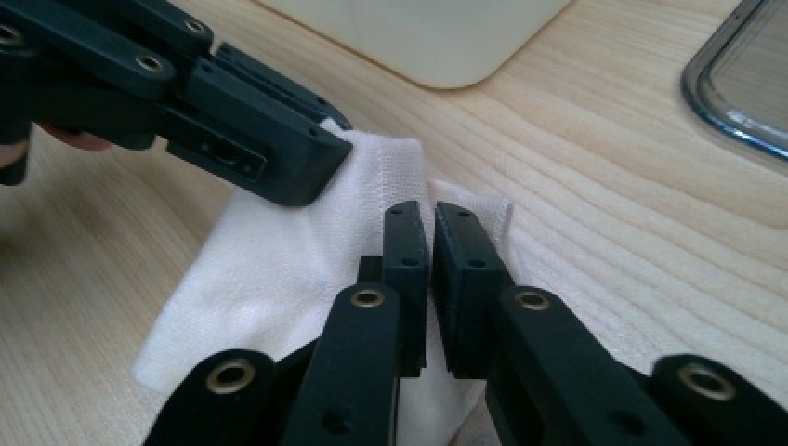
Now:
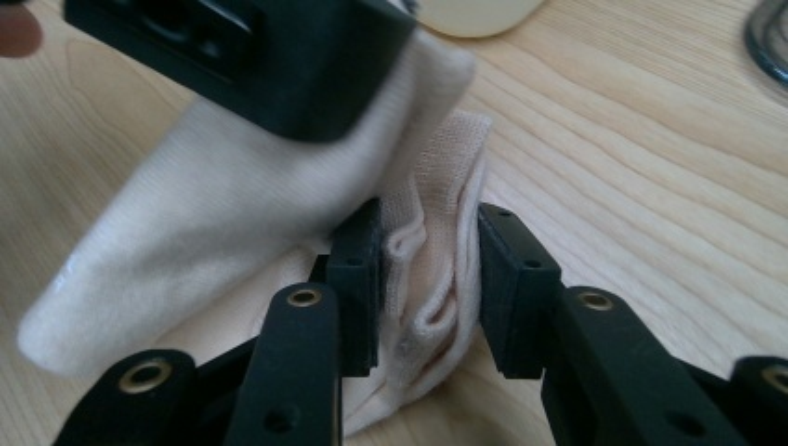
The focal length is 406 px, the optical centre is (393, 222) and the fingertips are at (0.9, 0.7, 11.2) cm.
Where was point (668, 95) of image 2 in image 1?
[619, 137]
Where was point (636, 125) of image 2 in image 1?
[592, 163]
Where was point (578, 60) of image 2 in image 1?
[542, 107]
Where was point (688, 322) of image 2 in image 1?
[638, 335]
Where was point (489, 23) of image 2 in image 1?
[464, 77]
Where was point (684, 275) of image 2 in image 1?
[634, 295]
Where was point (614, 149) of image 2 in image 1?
[573, 185]
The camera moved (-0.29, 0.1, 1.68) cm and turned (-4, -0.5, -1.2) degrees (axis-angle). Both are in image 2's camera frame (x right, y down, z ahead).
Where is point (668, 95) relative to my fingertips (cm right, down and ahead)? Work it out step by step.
Match in image 1: (619, 137)
Lens distortion: small
Corrected for the turn = (619, 137) rotated by (4, 0.5, 1.2) degrees = (630, 111)
Parallax in x = 630 − 668 = -38 px
Pixels from centre = 630 − 393 = 237 px
Depth = (focal length × move right − pixels from centre × move ahead) ÷ parallax = (406 × (-0.29) − 237 × 1.68) ÷ (-38) = (-117.74 − 398.16) ÷ (-38) = -515.9 ÷ (-38) = 13.6 cm
Right of the camera = (x − centre x) × depth ÷ focal length = (668 − 393) × 13.6 ÷ 406 = 9.2 cm
Down from the camera = (y − centre y) × depth ÷ focal length = (95 − 222) × 13.6 ÷ 406 = -4.3 cm
From the fingertips = (right, down, depth) − fingertips = (9.2, -4.3, 13.6) − (0.9, 0.7, 11.2) = (8.3, -5.0, 2.4) cm
Between the fingers? no
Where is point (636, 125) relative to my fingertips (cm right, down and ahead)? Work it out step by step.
Match in image 1: (592, 163)
Lens distortion: small
Corrected for the turn = (592, 163) rotated by (4, 0.5, 1.2) degrees = (600, 138)
Parallax in x = 600 − 636 = -36 px
Pixels from centre = 600 − 393 = 207 px
Depth = (focal length × move right − pixels from centre × move ahead) ÷ parallax = (406 × (-0.29) − 207 × 1.68) ÷ (-36) = (-117.74 − 347.76) ÷ (-36) = -465.5 ÷ (-36) = 12.9 cm
Right of the camera = (x − centre x) × depth ÷ focal length = (636 − 393) × 12.9 ÷ 406 = 7.7 cm
Down from the camera = (y − centre y) × depth ÷ focal length = (125 − 222) × 12.9 ÷ 406 = -3.1 cm
From the fingertips = (right, down, depth) − fingertips = (7.7, -3.1, 12.9) − (0.9, 0.7, 11.2) = (6.8, -3.8, 1.7) cm
Between the fingers? no
